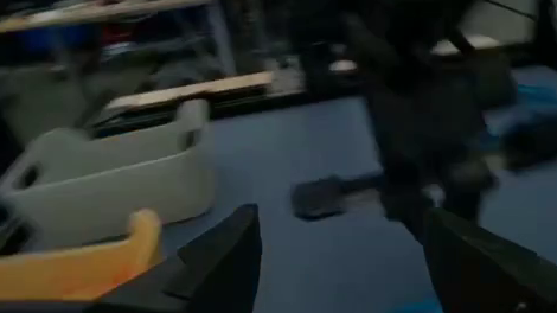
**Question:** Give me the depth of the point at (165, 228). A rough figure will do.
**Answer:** Depth: 41 centimetres.

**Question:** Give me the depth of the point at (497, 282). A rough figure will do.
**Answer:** Depth: 7 centimetres.

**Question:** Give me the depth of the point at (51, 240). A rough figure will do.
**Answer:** Depth: 41 centimetres.

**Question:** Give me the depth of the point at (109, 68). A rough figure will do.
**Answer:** Depth: 370 centimetres.

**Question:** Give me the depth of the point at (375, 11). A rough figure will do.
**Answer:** Depth: 21 centimetres.

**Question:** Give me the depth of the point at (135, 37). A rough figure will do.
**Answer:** Depth: 302 centimetres.

